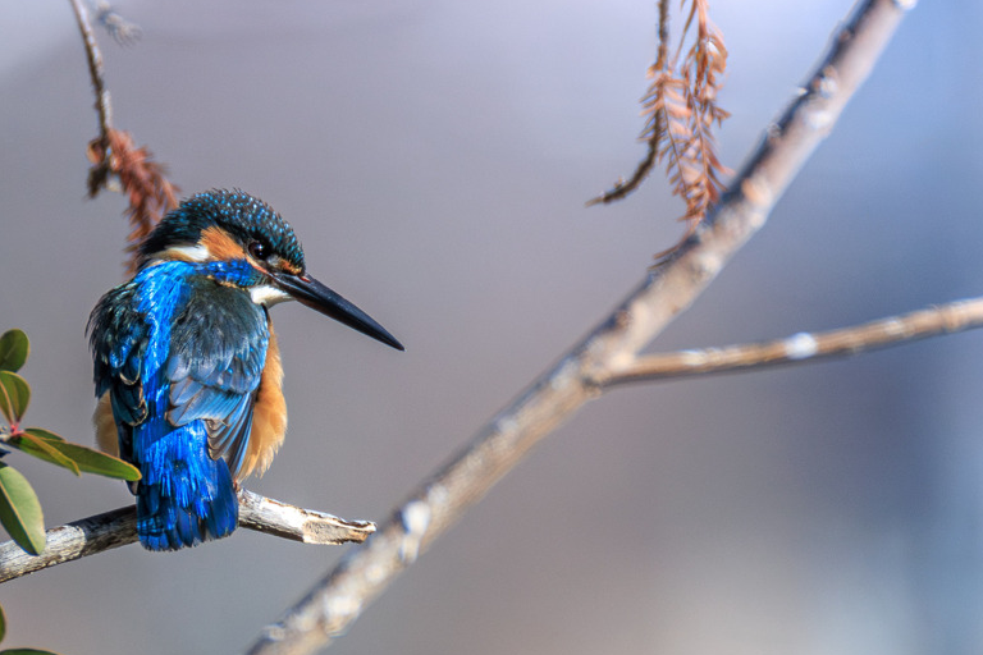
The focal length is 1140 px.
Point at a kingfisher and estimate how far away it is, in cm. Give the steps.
Position in the image: (204, 360)
Edge pixels: (156, 549), (243, 192)
Apparent size = √((243 − 156)² + (549 − 192)²) = 367 px
Actual size ≈ 11.5 cm
Depth = focal length × actual size ÷ apparent size = 1140 × 11.5 ÷ 367 = 35.7 cm
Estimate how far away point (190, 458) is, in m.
0.324
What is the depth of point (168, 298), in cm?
36.8
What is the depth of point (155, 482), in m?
0.315
